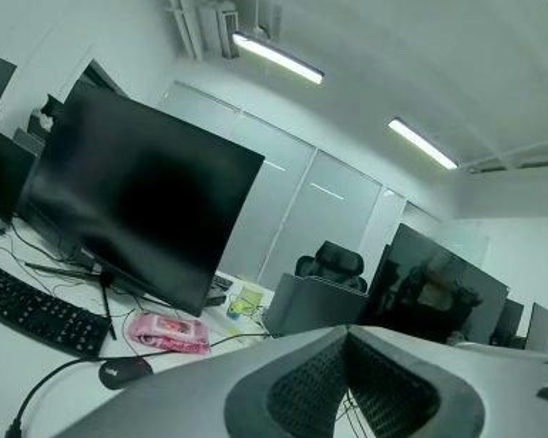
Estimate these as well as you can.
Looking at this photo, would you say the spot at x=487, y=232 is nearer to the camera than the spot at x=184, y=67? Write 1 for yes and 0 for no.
1
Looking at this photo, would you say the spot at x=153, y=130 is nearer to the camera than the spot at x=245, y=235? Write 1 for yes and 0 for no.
1
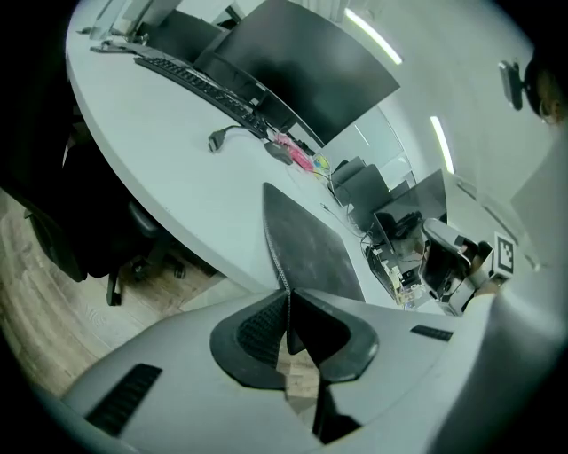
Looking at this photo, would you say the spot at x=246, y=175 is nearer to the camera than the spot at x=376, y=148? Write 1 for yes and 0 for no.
1
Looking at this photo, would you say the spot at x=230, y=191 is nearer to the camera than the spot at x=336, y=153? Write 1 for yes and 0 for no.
1
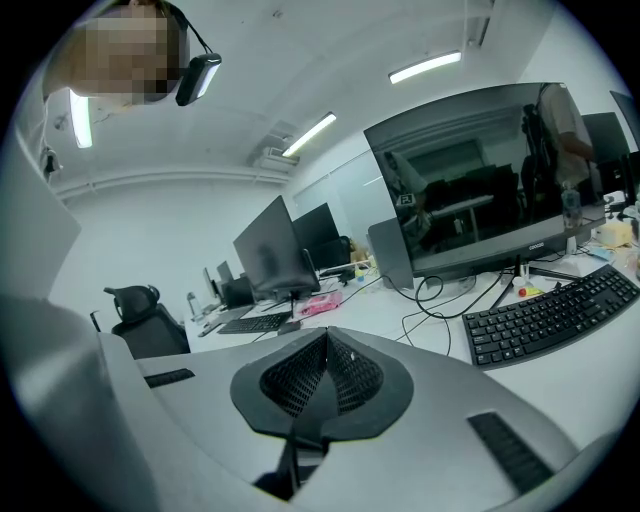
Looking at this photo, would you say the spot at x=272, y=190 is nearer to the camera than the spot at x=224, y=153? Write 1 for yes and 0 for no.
0
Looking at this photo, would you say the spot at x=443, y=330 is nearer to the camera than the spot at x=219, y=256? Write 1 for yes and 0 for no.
1
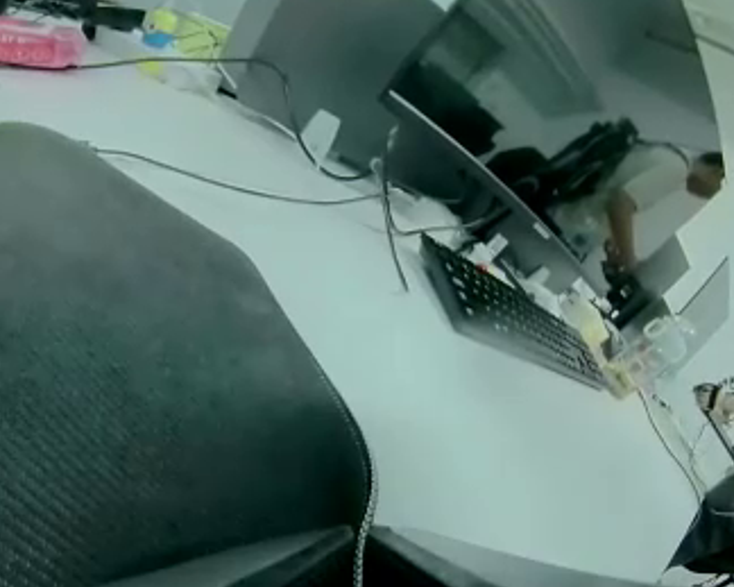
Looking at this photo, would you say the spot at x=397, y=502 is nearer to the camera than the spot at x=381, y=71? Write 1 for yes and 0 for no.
1
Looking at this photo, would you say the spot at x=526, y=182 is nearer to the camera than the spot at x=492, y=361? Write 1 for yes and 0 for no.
0
